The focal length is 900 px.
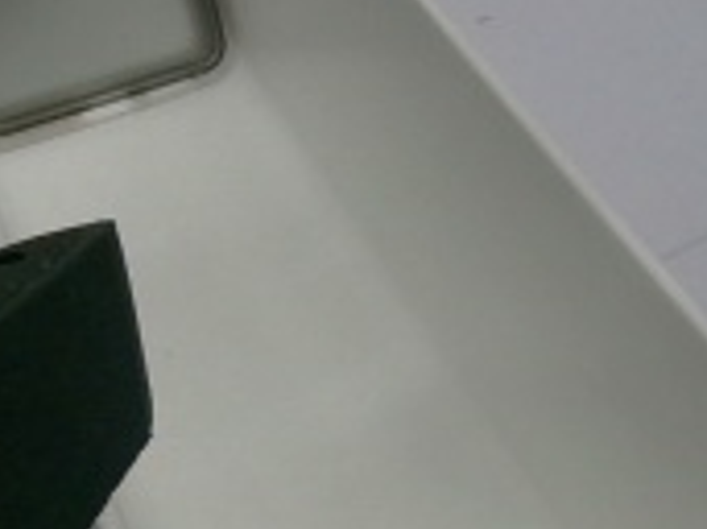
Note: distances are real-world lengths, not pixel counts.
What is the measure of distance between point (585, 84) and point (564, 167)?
6.62 inches

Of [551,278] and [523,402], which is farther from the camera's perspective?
[523,402]

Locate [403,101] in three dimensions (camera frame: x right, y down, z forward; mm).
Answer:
(12, -38, 213)

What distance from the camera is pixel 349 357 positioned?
24.3 cm

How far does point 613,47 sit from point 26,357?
29.9 centimetres

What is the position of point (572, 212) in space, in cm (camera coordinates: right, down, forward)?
(4.1, -1.0, 16.5)

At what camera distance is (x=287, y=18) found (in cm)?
26.1

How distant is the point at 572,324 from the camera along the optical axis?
0.178 meters

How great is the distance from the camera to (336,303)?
0.253 m

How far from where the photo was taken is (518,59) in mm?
325

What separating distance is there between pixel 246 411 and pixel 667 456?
0.365 ft

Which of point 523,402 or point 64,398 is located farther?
point 523,402

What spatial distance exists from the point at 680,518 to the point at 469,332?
7.6 centimetres

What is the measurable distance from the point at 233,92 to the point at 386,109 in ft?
0.292

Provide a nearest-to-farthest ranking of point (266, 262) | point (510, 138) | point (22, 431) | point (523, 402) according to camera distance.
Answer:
point (22, 431) < point (510, 138) < point (523, 402) < point (266, 262)

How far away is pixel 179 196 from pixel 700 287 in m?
0.158

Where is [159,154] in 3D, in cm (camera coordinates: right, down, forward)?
(-5.5, -3.2, 28.3)

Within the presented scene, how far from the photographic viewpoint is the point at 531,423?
20.8cm

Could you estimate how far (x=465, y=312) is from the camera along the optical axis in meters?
0.222

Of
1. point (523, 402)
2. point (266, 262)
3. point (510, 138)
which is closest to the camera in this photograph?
point (510, 138)

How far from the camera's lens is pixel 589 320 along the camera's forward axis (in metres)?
0.172

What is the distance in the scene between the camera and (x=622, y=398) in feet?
0.555
